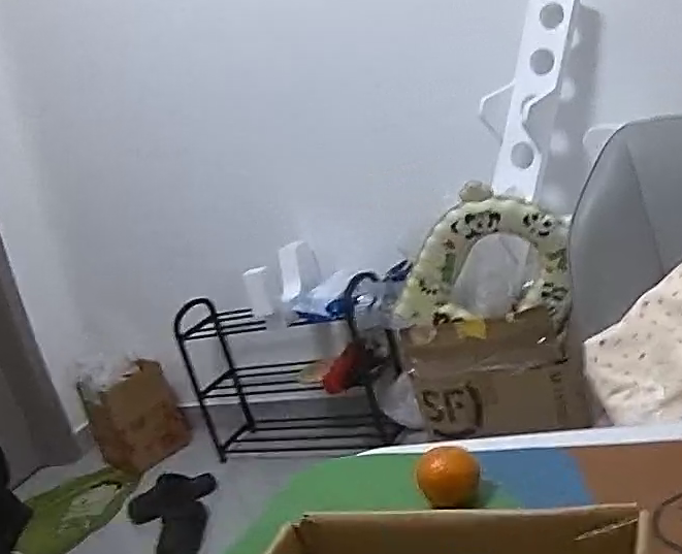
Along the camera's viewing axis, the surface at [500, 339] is 5.7 ft out.
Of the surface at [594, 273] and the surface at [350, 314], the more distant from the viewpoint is the surface at [350, 314].
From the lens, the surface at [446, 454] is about 1.6 ft away.
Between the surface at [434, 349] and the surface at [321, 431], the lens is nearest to the surface at [434, 349].
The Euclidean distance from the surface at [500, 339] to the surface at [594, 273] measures 2.5 ft.
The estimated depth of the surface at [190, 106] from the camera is 7.6 ft.
